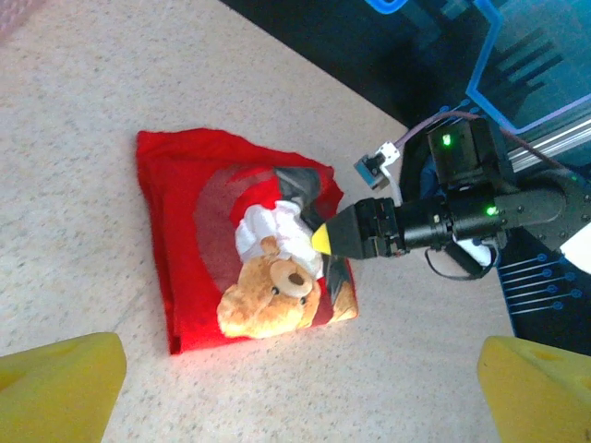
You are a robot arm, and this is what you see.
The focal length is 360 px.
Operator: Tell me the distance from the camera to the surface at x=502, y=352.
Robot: 8.3cm.
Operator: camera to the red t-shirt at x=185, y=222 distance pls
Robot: 34.7cm.
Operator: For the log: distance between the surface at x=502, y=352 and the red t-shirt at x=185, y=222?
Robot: 30.7cm.
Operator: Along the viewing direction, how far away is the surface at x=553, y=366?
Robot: 7.1cm.
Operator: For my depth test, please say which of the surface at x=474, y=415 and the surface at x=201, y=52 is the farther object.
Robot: The surface at x=474, y=415.
